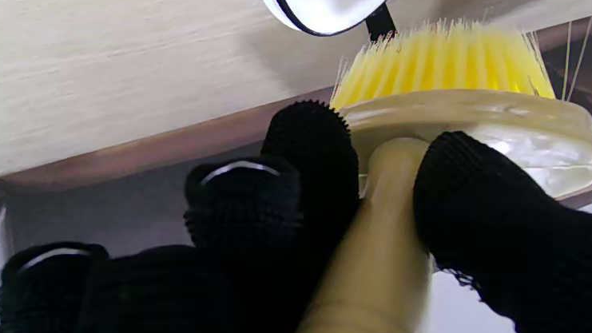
Input: How far does the yellow-bristled brush seen at 454,98 sit from the spot at 1,120?
Output: roughly 27.2 centimetres
Input: The spot at 404,180 and the yellow-bristled brush seen at 454,98: which is further from the camera?
Output: the yellow-bristled brush seen at 454,98
Input: What's the camera's distance to the spot at 293,150?
Output: roughly 8.5 centimetres
Input: Tell me the distance from the viewpoint to the spot at 414,309.
Output: roughly 7.2 centimetres
Input: Please tell me the depth of the spot at 194,38 as seen from the camera.
Output: roughly 25.8 centimetres
Input: How much distance separates the camera from the spot at 313,41?
Output: roughly 32.3 centimetres
Input: Next: the spot at 1,120 or the spot at 494,286, which is closer to the camera?
Output: the spot at 494,286
